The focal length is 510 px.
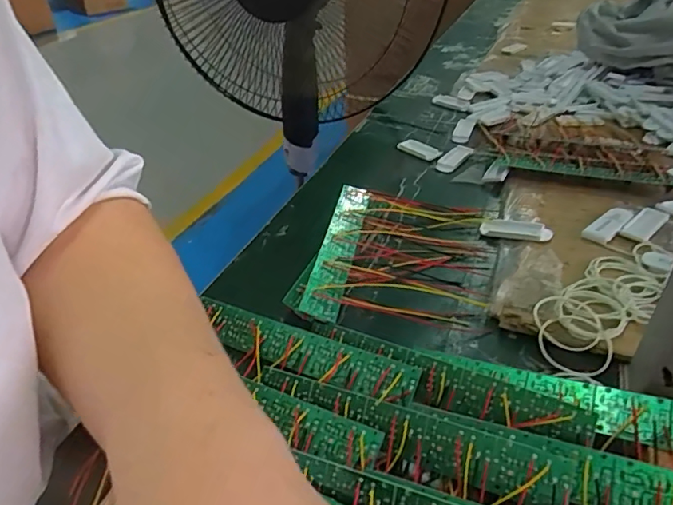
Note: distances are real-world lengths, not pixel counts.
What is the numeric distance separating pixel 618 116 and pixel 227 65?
0.537 m

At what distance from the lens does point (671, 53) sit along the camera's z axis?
59.5 centimetres

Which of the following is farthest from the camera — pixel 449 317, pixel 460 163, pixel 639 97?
pixel 639 97

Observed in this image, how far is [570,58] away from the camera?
0.776 metres

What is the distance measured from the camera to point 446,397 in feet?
0.965

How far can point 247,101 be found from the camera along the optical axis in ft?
2.565

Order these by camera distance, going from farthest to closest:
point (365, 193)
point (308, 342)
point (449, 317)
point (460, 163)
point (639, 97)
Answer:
point (639, 97) > point (460, 163) > point (365, 193) > point (449, 317) > point (308, 342)

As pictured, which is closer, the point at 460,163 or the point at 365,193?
the point at 365,193

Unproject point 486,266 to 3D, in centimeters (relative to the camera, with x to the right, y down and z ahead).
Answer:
(12.2, 1.1, 41.7)

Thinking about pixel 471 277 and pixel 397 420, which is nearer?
pixel 397 420

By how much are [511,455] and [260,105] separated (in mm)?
645

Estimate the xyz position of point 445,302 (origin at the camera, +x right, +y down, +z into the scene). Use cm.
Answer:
(8.1, 3.7, 38.0)

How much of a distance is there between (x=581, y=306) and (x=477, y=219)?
14.1cm

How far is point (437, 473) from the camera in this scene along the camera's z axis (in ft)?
0.857

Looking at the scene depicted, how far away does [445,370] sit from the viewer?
0.973 ft

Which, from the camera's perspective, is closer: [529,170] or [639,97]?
[529,170]

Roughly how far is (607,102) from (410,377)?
0.528 m

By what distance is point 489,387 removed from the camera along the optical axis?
0.928ft

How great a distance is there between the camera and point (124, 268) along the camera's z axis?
26.9 cm

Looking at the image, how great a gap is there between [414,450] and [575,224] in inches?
11.06

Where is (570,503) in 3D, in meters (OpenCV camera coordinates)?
(0.109, 0.117, 0.240)

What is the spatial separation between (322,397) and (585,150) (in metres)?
0.416

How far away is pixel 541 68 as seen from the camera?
761 millimetres
